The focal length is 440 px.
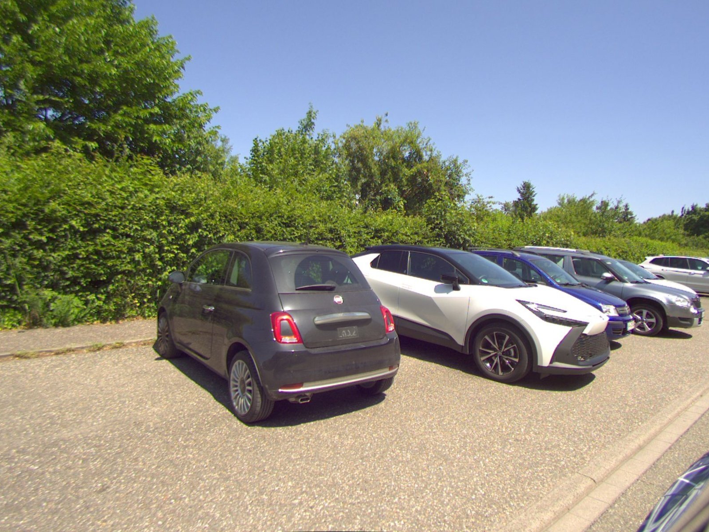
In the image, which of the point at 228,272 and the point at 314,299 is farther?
the point at 228,272

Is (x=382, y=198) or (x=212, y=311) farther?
(x=382, y=198)

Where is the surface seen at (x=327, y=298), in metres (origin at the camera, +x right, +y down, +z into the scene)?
(-0.24, 0.27, 3.89)

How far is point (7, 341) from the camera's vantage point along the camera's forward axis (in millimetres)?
5447

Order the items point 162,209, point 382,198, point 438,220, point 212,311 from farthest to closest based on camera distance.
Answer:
point 382,198
point 438,220
point 162,209
point 212,311

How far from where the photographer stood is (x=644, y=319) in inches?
363

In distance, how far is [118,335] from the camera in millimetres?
6073

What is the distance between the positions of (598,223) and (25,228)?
95.3 ft

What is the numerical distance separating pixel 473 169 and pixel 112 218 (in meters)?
18.3

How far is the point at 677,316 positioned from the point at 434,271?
5500mm

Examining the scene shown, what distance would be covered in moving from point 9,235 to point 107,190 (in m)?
1.65

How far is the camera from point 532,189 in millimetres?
78092

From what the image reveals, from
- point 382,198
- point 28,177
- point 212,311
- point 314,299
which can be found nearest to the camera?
point 314,299

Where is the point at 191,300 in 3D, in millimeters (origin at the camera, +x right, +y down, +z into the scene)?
(-1766, 357, 4716)

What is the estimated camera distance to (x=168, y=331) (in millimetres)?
5406

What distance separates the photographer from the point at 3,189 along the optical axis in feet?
20.7

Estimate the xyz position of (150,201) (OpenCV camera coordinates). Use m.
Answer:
(-3.64, -1.10, 7.70)

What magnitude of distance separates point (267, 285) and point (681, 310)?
8.88 metres

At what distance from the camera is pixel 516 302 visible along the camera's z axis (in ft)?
17.4

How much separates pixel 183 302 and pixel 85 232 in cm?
325

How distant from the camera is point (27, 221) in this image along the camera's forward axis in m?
6.24

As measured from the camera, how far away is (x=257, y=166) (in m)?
15.7
